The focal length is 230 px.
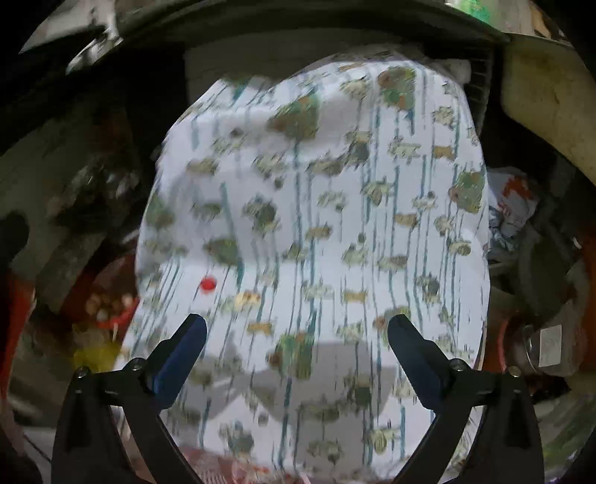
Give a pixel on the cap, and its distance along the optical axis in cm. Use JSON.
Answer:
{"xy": [207, 283], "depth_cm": 38.4}

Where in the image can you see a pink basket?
[228,467]

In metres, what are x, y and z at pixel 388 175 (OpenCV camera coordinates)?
(0.138, -0.115, 0.317)

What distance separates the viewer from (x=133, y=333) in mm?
306

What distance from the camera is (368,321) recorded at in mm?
328

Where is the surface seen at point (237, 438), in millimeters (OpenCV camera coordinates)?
(-76, 236, 210)

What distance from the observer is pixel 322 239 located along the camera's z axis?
0.376m

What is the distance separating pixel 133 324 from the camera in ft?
1.044

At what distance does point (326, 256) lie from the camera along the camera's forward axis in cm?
38.6

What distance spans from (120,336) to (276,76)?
33.44 inches

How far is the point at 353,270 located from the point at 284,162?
0.683 ft

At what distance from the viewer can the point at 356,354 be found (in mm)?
293

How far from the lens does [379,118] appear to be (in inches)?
10.90

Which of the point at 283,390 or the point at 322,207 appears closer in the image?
the point at 283,390

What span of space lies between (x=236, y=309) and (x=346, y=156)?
0.953 feet

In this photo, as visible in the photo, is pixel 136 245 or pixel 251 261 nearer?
pixel 251 261

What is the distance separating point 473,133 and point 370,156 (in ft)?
0.620

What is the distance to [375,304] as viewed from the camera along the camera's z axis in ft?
1.145

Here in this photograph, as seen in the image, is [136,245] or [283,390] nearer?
[283,390]
